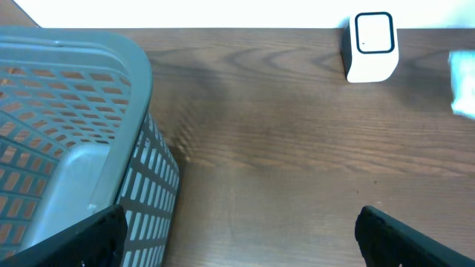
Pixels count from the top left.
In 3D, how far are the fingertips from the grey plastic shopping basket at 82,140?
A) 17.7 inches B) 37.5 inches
A)
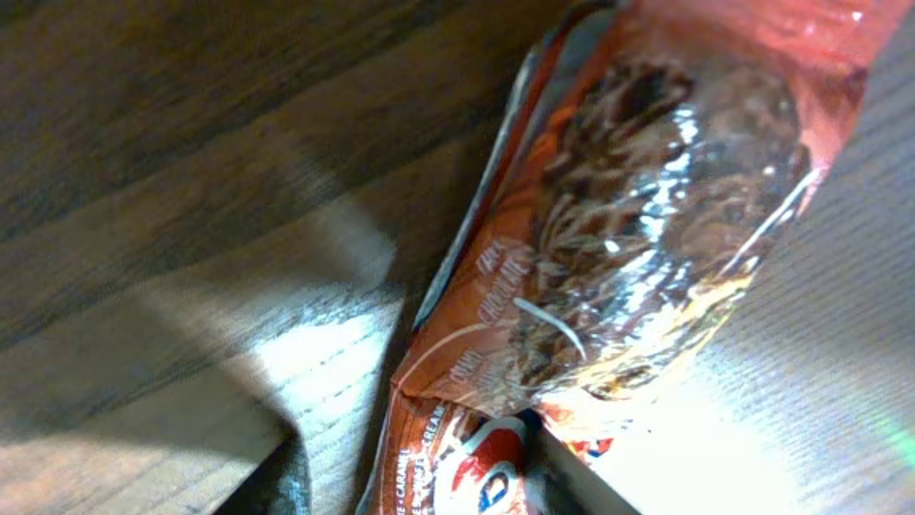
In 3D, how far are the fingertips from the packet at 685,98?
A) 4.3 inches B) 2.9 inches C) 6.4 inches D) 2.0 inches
B)
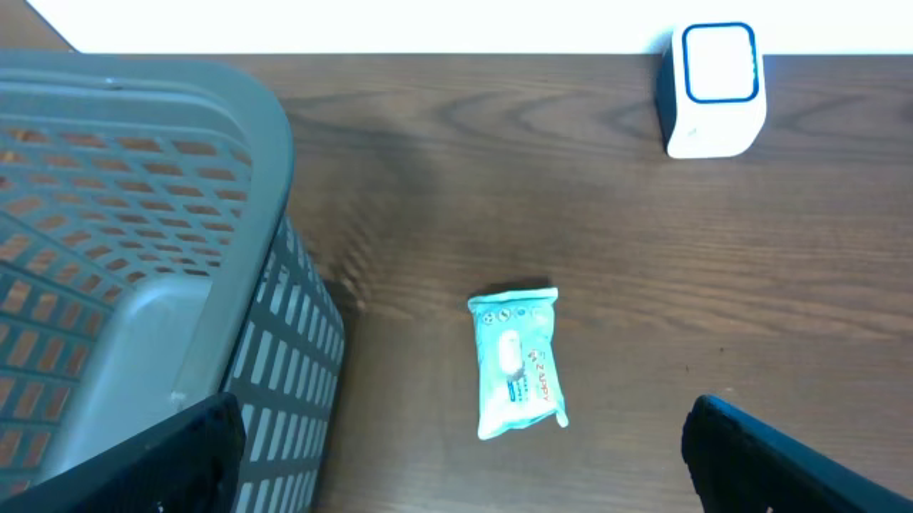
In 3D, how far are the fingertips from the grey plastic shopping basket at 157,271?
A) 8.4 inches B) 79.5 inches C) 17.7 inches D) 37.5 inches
C)
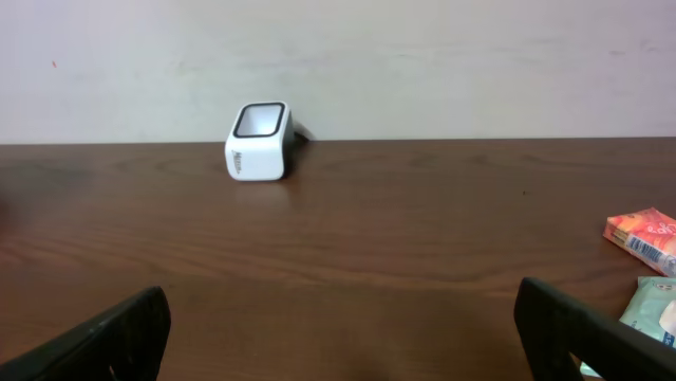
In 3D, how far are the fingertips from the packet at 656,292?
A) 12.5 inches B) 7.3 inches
A)
